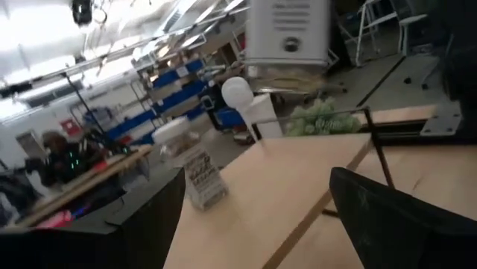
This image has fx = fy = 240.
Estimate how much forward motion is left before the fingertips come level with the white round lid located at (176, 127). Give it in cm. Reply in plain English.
Moving straight along its axis, the tool tip reaches the level of the white round lid located at (176, 127) after 16.0 centimetres.
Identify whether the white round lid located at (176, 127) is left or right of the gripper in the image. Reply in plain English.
To line up with the white round lid located at (176, 127), the gripper must shift left.
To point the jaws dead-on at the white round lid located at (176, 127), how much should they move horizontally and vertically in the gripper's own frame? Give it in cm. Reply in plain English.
To center the white round lid located at (176, 127) on the tool axis, the gripper moves 8.2 centimetres to the left and 2.7 centimetres down.
